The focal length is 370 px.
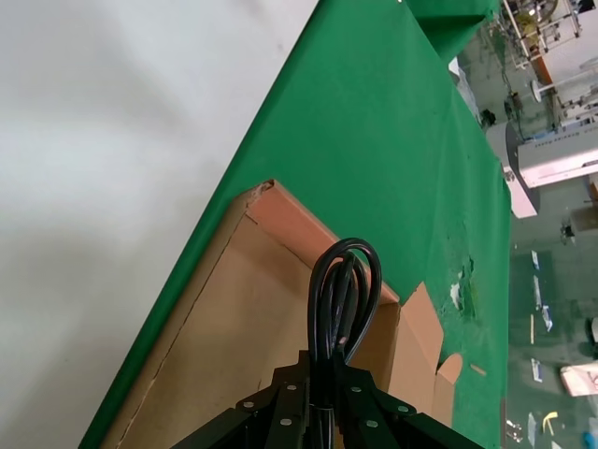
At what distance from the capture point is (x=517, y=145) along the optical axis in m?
2.80

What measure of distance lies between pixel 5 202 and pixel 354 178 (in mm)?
323

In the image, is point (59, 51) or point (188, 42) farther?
point (188, 42)

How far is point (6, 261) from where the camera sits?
0.18m

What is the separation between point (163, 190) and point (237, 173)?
7.0 cm

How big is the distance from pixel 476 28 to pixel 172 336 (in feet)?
4.17

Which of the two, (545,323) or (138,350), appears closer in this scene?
(138,350)

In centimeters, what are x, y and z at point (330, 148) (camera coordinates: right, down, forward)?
(3.2, -8.6, 40.2)

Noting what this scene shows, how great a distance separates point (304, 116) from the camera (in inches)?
15.00

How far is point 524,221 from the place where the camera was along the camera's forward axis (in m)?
3.67

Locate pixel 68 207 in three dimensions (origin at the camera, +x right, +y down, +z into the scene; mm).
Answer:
(-134, -11, 210)

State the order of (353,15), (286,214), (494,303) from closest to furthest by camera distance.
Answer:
(286,214) → (353,15) → (494,303)

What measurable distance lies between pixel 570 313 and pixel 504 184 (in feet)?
13.84

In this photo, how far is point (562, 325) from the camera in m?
3.73

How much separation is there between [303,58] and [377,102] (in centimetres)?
14.1

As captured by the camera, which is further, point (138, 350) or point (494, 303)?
point (494, 303)

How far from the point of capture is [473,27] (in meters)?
1.10

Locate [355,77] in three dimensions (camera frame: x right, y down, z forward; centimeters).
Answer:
(7.0, -19.3, 47.0)

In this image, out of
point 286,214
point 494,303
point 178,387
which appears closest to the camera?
point 178,387

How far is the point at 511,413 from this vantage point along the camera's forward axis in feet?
8.08

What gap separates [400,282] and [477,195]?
1.137ft

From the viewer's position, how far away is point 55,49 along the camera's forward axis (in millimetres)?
222

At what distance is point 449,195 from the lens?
60.2 centimetres
